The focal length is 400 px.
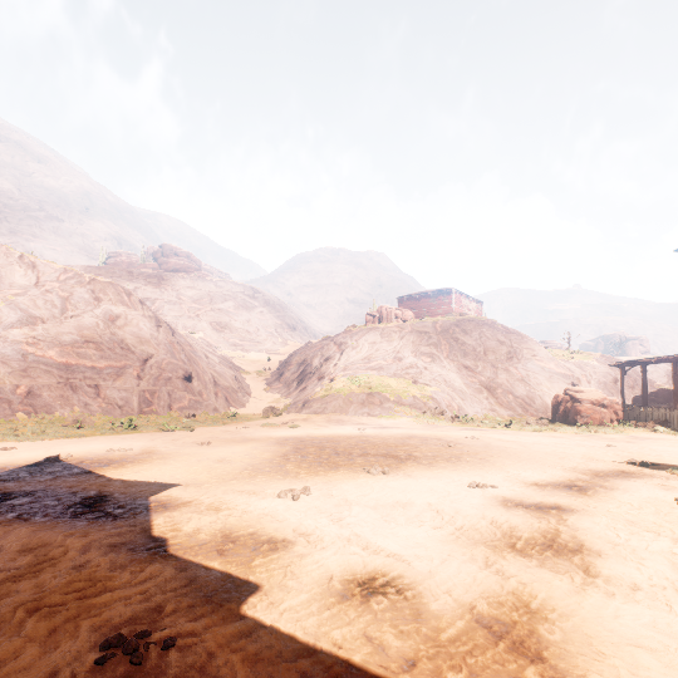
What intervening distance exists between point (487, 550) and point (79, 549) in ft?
16.1

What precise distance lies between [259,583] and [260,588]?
10 centimetres

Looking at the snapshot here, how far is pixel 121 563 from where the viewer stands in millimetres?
4369

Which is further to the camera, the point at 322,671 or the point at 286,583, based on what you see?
the point at 286,583

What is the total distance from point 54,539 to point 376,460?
7406mm

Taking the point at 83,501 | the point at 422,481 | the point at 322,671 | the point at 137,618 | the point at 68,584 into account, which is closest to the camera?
the point at 322,671

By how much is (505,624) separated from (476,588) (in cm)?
59

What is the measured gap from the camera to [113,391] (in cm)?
2252

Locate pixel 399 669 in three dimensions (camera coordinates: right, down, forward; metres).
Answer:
(0.42, 2.28, 2.63)

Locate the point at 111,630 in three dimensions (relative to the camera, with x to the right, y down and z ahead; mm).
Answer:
(-1821, 2346, 3126)

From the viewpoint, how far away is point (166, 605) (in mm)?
3469

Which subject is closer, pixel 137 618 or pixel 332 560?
pixel 137 618

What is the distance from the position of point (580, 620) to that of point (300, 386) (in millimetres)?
29814

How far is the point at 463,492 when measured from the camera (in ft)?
23.1

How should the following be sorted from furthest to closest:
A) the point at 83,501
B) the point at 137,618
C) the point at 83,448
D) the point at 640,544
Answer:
the point at 83,448
the point at 83,501
the point at 640,544
the point at 137,618

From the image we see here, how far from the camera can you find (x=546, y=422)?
19.9 metres

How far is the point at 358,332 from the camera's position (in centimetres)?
3662

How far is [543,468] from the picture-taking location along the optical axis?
948 cm

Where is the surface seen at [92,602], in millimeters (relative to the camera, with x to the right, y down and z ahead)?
(-2207, 2368, 3519)

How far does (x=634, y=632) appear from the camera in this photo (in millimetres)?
3015

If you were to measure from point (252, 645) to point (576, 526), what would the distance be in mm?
4297

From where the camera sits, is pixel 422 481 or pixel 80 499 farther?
pixel 422 481

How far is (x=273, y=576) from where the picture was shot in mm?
3995
